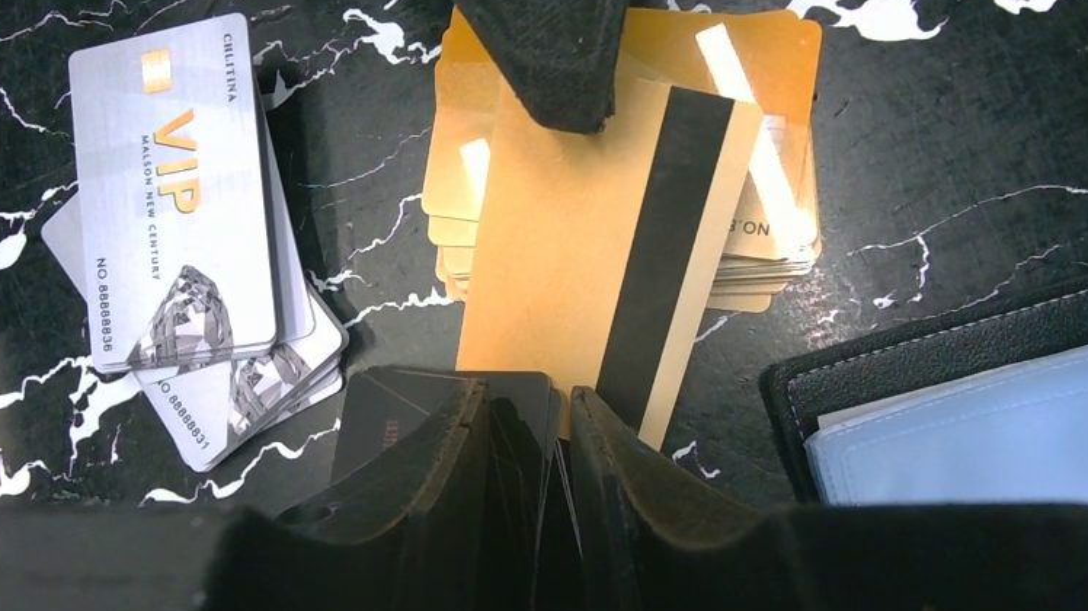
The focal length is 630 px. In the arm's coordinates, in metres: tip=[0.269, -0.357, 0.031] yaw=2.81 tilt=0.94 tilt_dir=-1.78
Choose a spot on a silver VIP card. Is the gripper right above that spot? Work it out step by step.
Silver VIP card: pixel (178, 266)
Going straight down, the gripper lands at: (527, 397)
Gap right in the image ≈ -0.091 m
Gap up in the image ≈ 0.033 m
Image right, in the arm's axes = (cos(yaw), sin(yaw)) = (cos(2.81), sin(2.81)) = (-0.946, 0.326)
Image up, in the arm's axes = (-sin(yaw), cos(yaw)) = (-0.326, -0.946)
Move = gap right × image right + gap up × image up = -0.091 × (-0.946, 0.326) + 0.033 × (-0.326, -0.946) = (0.075, -0.061) m
Goal = tip + move = (0.269, -0.357) + (0.075, -0.061) = (0.344, -0.418) m
Distance to move = √(0.075² + (-0.061)²) = 0.097 m
Lined up (within 0.02 m)? 0.097 ≥ 0.02, so no
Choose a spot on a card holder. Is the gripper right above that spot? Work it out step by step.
Card holder: pixel (991, 335)
Going straight down, the gripper lands at: (527, 397)
Gap right in the image ≈ 0.106 m
Gap up in the image ≈ 0.014 m
Image right, in the arm's axes = (cos(yaw), sin(yaw)) = (cos(2.81), sin(2.81)) = (-0.946, 0.326)
Image up, in the arm's axes = (-sin(yaw), cos(yaw)) = (-0.326, -0.946)
Move = gap right × image right + gap up × image up = 0.106 × (-0.946, 0.326) + 0.014 × (-0.326, -0.946) = (-0.105, 0.021) m
Goal = tip + move = (0.269, -0.357) + (-0.105, 0.021) = (0.164, -0.336) m
Distance to move = √((-0.105)² + 0.021²) = 0.107 m
Lined up (within 0.02 m)? 0.107 ≥ 0.02, so no
